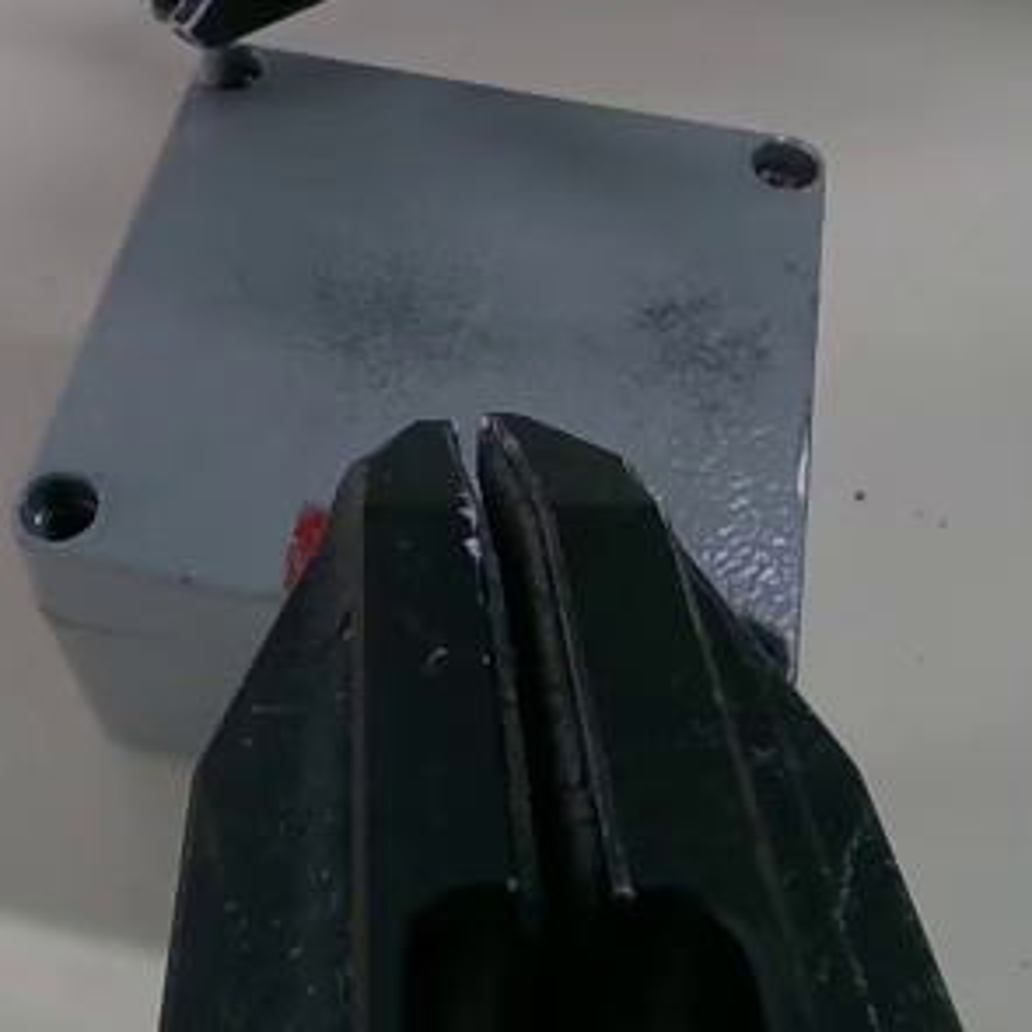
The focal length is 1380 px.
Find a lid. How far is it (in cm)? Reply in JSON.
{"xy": [477, 309], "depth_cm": 13.4}
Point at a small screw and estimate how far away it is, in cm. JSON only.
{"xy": [236, 61], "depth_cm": 14.8}
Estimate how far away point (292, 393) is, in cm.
12.8
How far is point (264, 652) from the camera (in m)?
0.071
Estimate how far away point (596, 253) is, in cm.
13.8
